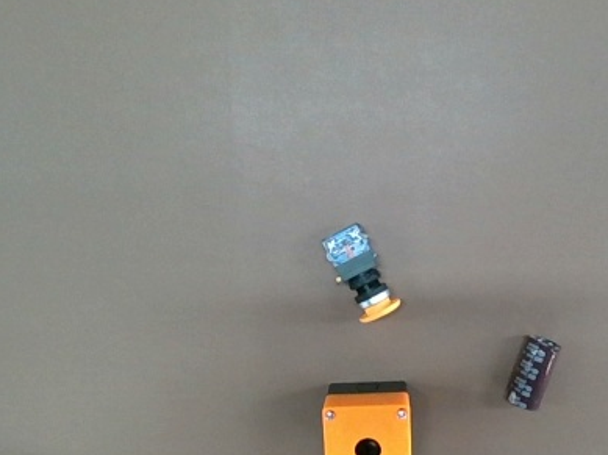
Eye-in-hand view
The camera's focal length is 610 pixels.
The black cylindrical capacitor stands 2.6 cm high.
